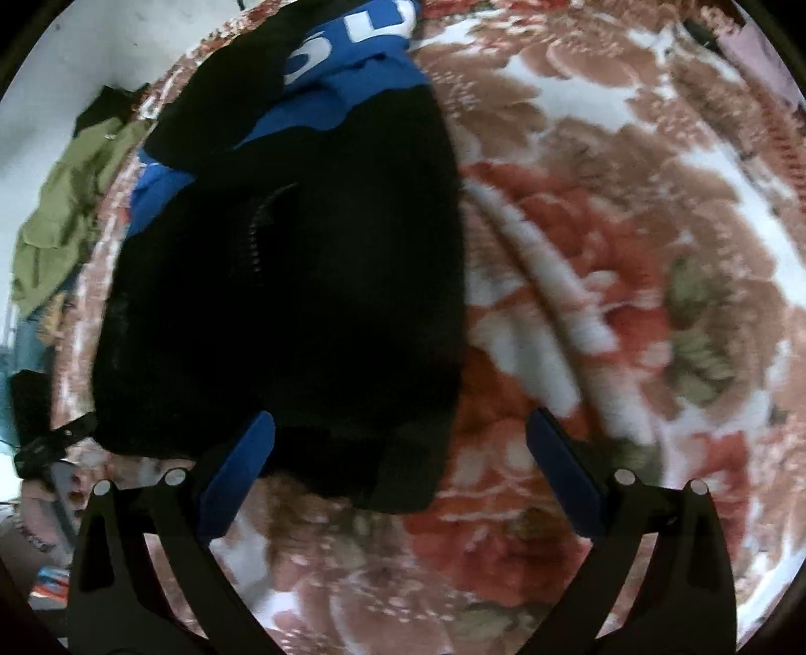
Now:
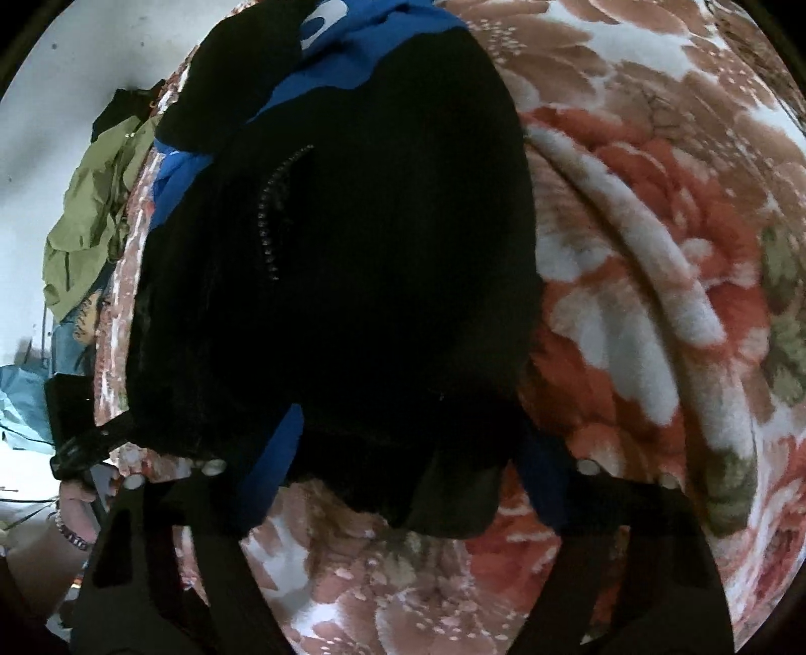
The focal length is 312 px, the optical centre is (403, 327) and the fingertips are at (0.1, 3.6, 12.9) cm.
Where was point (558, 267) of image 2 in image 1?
[478, 295]
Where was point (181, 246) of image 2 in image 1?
[160, 255]
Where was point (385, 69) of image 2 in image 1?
[356, 117]
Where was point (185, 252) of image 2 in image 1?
[163, 261]
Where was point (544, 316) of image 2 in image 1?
[463, 333]
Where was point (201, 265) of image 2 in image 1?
[177, 275]
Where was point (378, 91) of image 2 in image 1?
[348, 136]
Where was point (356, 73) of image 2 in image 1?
[331, 116]
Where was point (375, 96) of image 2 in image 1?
[345, 141]
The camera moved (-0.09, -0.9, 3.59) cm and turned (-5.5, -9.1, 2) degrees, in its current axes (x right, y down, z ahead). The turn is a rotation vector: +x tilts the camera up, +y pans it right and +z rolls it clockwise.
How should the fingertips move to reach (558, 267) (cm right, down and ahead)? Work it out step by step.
Match in image 1: (478, 295)
Lens distortion: too large to triangulate
Depth ≈ 11.3 cm
Right of the camera ≈ 6.3 cm
Down from the camera ≈ -2.4 cm
Offset = (right, down, depth) − fingertips = (6.3, -2.4, 11.3) − (0.1, 3.6, 12.9) = (6.2, -6.0, -1.6) cm
Would the fingertips close on that exact spot? no
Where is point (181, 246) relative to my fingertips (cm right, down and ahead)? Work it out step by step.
Match in image 1: (160, 255)
Lens distortion: too large to triangulate
Depth ≈ 20.1 cm
Right of the camera ≈ -18.2 cm
Down from the camera ≈ -6.6 cm
Offset = (right, down, depth) − fingertips = (-18.2, -6.6, 20.1) − (0.1, 3.6, 12.9) = (-18.3, -10.2, 7.2) cm
Would the fingertips close on that exact spot? no
